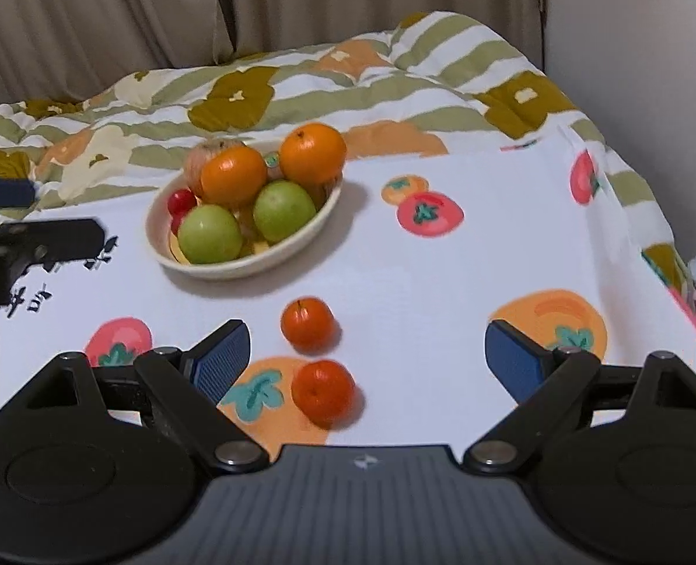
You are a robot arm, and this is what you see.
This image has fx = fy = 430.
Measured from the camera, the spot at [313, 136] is 14in away.
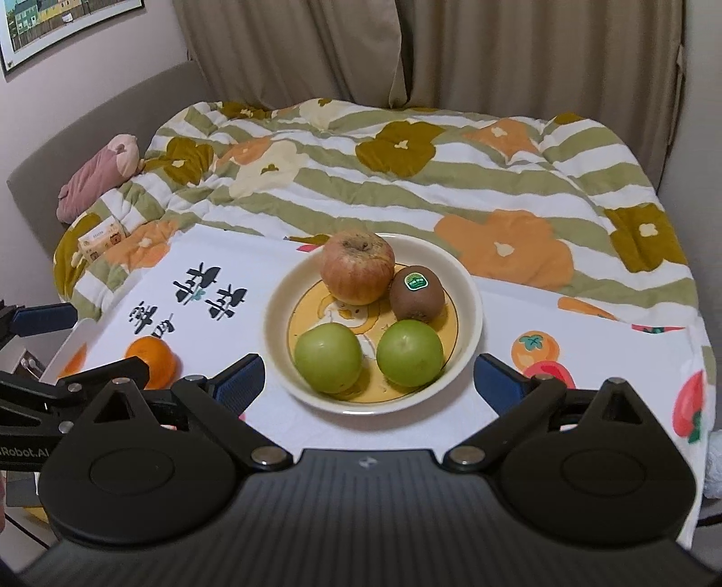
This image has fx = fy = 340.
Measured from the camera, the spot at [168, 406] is 3in away.
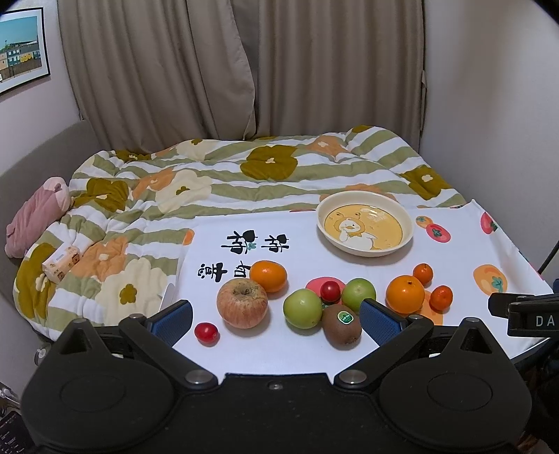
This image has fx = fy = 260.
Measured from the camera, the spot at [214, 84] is 46in away.
